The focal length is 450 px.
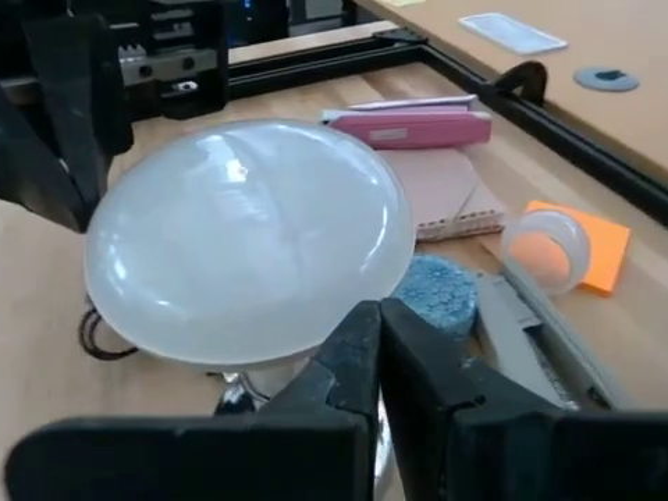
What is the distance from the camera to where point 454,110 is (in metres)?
0.428

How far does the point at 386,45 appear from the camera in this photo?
2.064 feet

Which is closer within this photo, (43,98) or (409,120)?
(43,98)

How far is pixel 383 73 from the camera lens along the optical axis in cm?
59.3

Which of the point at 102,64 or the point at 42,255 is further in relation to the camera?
the point at 42,255

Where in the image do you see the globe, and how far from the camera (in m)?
[247, 235], 0.136 m

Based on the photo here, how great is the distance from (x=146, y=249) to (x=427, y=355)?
0.299ft

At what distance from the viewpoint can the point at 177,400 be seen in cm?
26.4

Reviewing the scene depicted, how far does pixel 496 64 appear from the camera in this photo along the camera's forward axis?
0.606m

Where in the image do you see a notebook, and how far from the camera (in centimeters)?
(455, 195), 37.4 centimeters

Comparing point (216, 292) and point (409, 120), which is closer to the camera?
point (216, 292)

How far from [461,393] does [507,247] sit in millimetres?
261

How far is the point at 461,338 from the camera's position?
26.1 centimetres

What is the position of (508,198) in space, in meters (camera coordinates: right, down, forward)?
(0.150, -0.045, 0.387)

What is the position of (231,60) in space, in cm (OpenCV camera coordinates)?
(-13.9, -25.8, 61.1)

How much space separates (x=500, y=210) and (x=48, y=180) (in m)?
0.310

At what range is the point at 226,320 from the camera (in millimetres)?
123

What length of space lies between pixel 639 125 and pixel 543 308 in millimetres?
340

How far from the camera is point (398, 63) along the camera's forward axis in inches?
23.88
